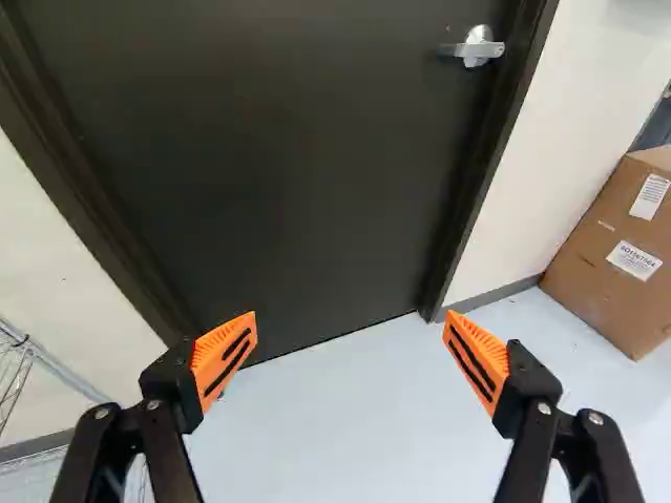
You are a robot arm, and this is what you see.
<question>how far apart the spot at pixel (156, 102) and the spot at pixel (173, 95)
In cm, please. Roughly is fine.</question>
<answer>3 centimeters</answer>
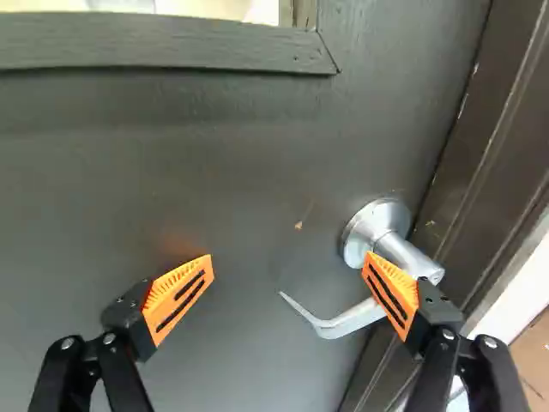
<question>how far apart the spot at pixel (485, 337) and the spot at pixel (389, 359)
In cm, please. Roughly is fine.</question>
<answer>28 centimeters</answer>
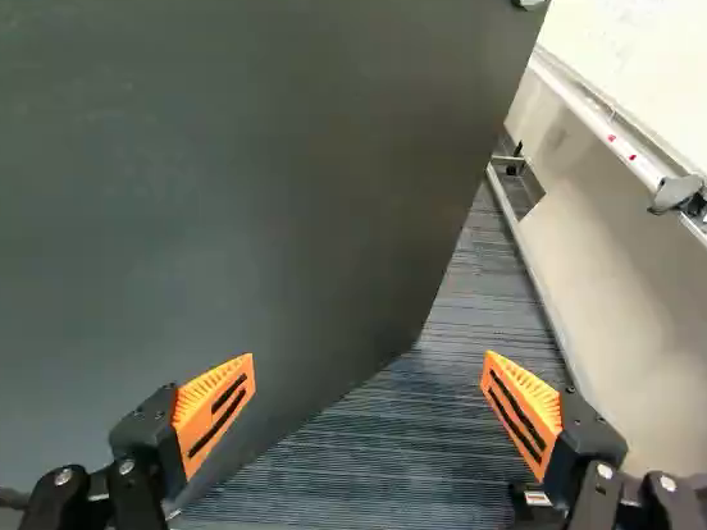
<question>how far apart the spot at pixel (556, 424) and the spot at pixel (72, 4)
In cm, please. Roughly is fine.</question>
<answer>34 centimeters</answer>
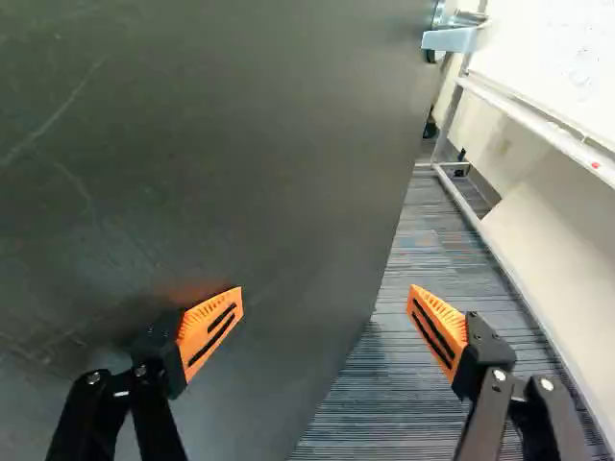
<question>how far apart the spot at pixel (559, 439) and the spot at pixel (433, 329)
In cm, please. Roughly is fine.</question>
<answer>7 centimeters</answer>
